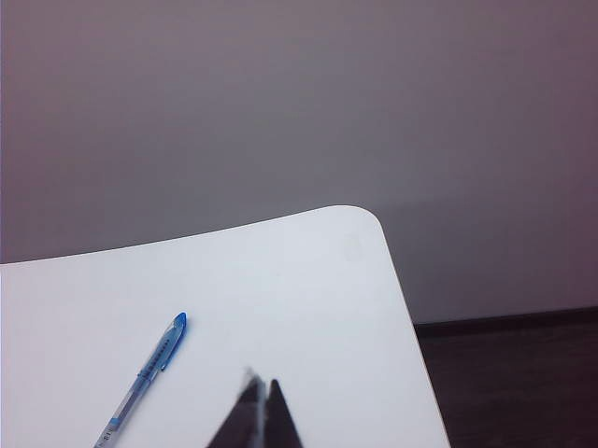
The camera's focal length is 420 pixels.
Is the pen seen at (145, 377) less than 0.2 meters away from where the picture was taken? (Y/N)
N

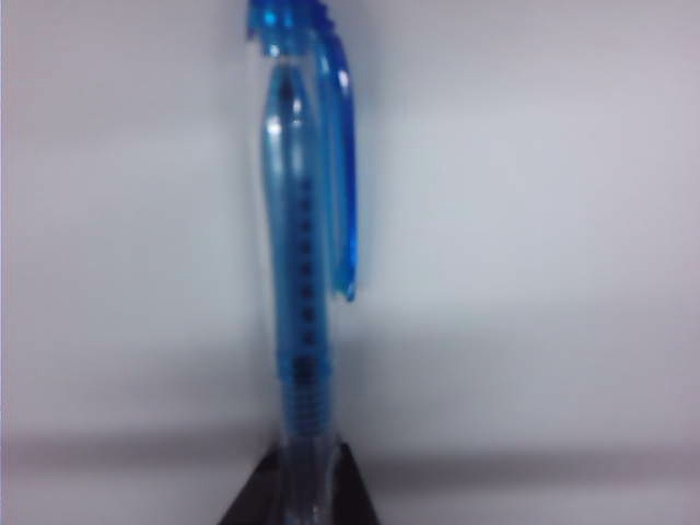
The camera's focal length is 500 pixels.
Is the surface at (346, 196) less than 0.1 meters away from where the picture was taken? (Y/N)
Y

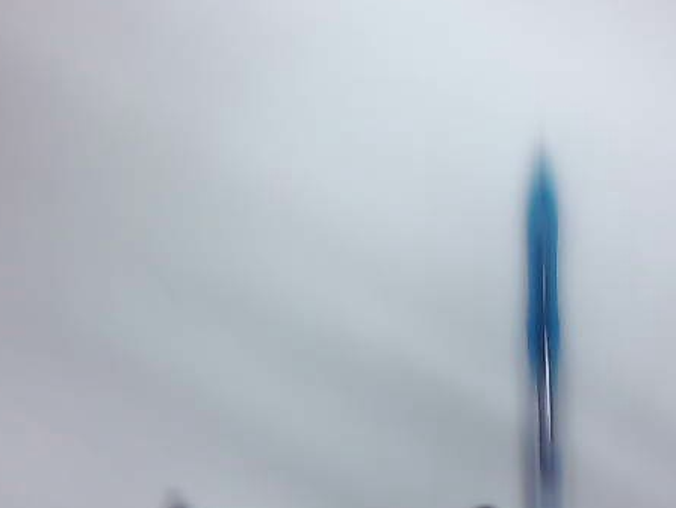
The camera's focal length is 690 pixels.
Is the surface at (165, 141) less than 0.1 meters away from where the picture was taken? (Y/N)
N

